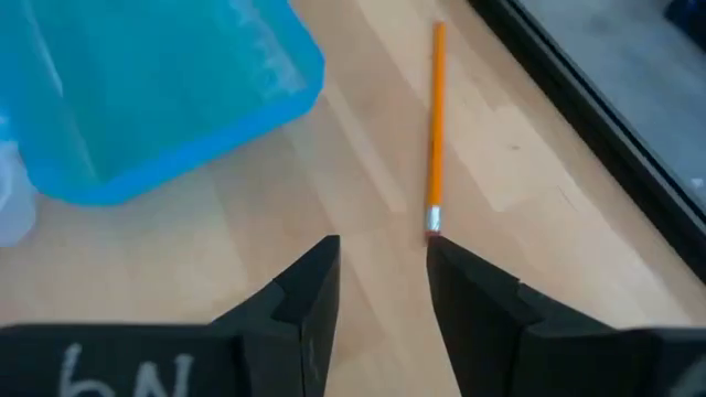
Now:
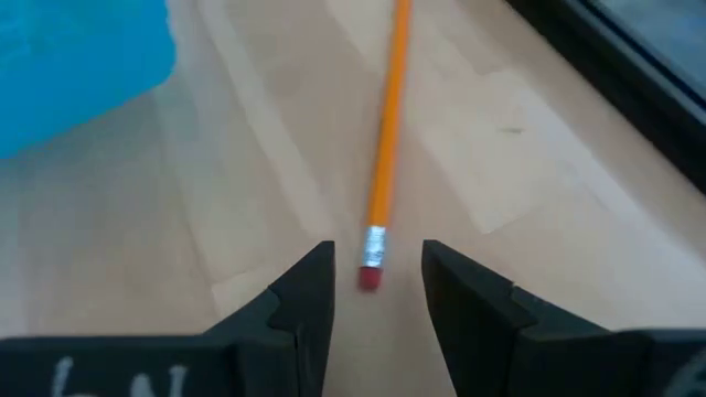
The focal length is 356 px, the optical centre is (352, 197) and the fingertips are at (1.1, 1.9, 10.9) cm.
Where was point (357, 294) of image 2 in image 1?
[425, 248]
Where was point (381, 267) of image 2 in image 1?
[439, 231]
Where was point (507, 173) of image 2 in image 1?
[511, 176]
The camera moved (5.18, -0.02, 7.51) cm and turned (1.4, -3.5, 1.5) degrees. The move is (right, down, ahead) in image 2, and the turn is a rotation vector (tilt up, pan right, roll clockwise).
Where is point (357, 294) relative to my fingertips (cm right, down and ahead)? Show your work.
Same point in image 1: (425, 248)
Lens distortion: small
Without the rotation = (425, 248) rotated by (-1.4, 3.5, -1.5) degrees = (450, 255)
Shift in x = 450 − 357 = 93 px
Pixels from centre = 450 − 352 = 98 px
Depth = (focal length × move right − pixels from centre × move ahead) / shift = (356 × 5.18 − 98 × 7.51) / 93 = (1844.08 − 735.98) / 93 = 1108.1 / 93 = 11.9 cm
Right of the camera = (x − centre x) × depth / focal length = (357 − 352) × 11.9 / 356 = 0.2 cm
Down from the camera = (y − centre y) × depth / focal length = (294 − 197) × 11.9 / 356 = 3.2 cm
Offset = (right, down, depth) − fingertips = (0.2, 3.2, 11.9) − (1.1, 1.9, 10.9) = (-0.9, 1.3, 1.0) cm
Between the fingers? maybe
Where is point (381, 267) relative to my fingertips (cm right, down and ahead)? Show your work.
Same point in image 1: (439, 231)
Lens distortion: small
Without the rotation = (439, 231) rotated by (-1.4, 3.5, -1.5) degrees = (464, 238)
Shift in x = 464 − 381 = 83 px
Pixels from centre = 464 − 352 = 112 px
Depth = (focal length × move right − pixels from centre × move ahead) / shift = (356 × 5.18 − 112 × 7.51) / 83 = (1844.08 − 841.12) / 83 = 1002.96 / 83 = 12.1 cm
Right of the camera = (x − centre x) × depth / focal length = (381 − 352) × 12.1 / 356 = 1.0 cm
Down from the camera = (y − centre y) × depth / focal length = (267 − 197) × 12.1 / 356 = 2.4 cm
Offset = (right, down, depth) − fingertips = (1.0, 2.4, 12.1) − (1.1, 1.9, 10.9) = (-0.1, 0.5, 1.2) cm
Between the fingers? maybe
